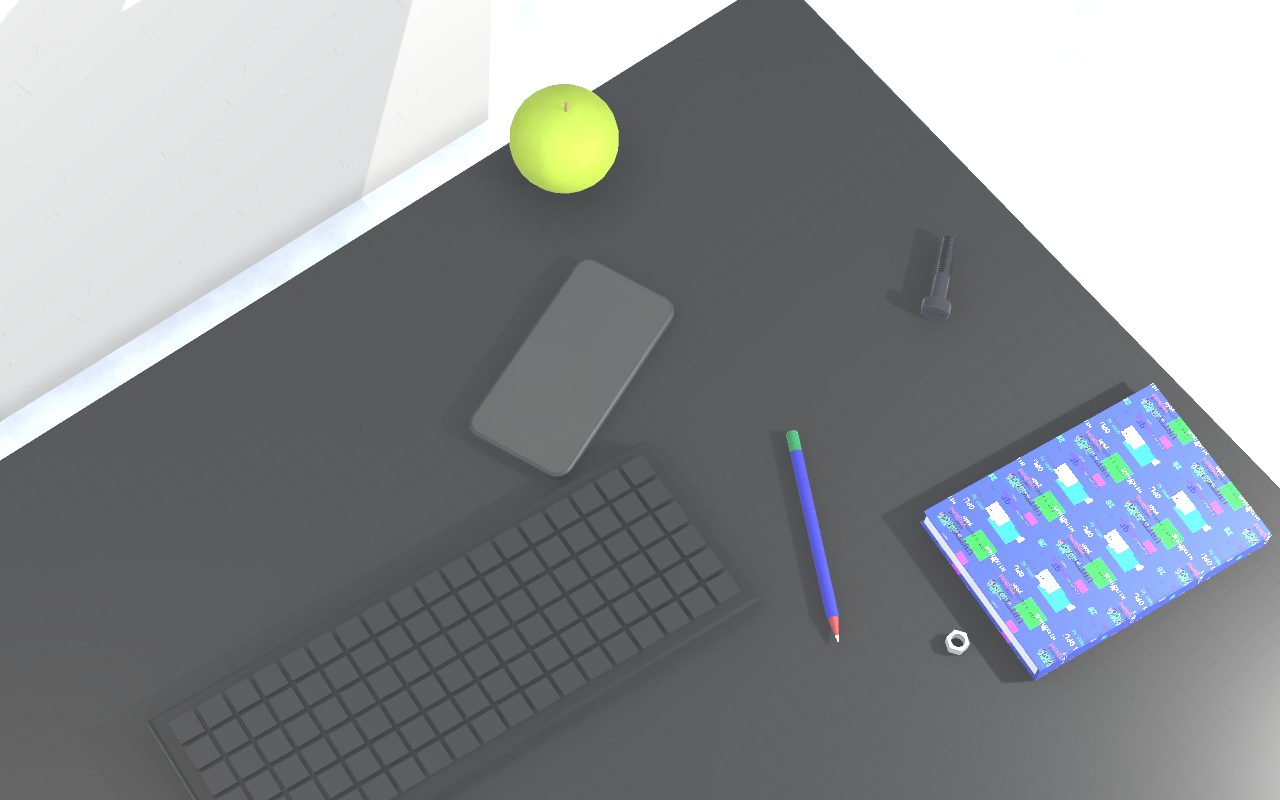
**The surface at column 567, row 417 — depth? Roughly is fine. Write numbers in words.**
One hundred seventy-six centimetres.

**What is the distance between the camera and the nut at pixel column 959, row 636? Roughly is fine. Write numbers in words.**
One hundred seventy-one centimetres.

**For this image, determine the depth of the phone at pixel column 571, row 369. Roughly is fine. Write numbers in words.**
One hundred seventy-seven centimetres.

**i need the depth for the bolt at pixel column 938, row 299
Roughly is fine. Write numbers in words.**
One hundred eighty centimetres.

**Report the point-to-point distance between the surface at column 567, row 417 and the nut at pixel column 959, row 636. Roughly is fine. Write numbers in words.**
Twenty-eight centimetres.

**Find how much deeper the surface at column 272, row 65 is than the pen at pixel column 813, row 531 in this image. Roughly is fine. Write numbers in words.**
Fifty-three centimetres.

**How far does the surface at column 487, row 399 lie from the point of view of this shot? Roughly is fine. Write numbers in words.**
One hundred seventy-six centimetres.

